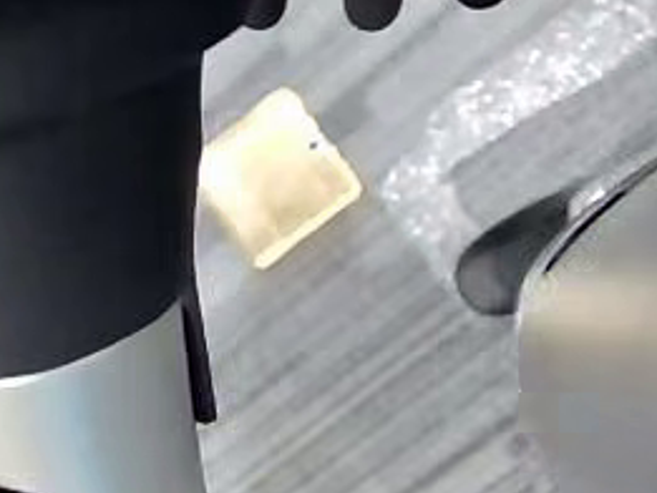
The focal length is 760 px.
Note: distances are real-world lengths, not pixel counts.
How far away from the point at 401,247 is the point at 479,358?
9.8 cm

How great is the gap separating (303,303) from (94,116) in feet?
1.84

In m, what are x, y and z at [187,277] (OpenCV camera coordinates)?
(-0.012, 0.003, 0.064)

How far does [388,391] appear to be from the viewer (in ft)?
1.95

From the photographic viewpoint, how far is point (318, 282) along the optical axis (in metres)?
0.60

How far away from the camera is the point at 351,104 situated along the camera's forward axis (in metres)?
0.59

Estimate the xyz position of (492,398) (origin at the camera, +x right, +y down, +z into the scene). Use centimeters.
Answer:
(11.8, 10.9, 57.9)

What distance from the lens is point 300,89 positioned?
60.4 centimetres

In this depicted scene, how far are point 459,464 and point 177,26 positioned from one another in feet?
1.88

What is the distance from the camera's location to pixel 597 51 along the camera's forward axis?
56.6 cm

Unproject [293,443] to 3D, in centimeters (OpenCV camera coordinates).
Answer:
(-2.9, 15.3, 60.8)

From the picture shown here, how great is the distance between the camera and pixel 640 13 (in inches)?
22.18

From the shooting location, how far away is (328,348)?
603mm

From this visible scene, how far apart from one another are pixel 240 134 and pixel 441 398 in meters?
0.26

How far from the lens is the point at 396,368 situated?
0.59m

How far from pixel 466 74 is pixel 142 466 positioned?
55.1 centimetres

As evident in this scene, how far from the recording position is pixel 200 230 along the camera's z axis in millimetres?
625
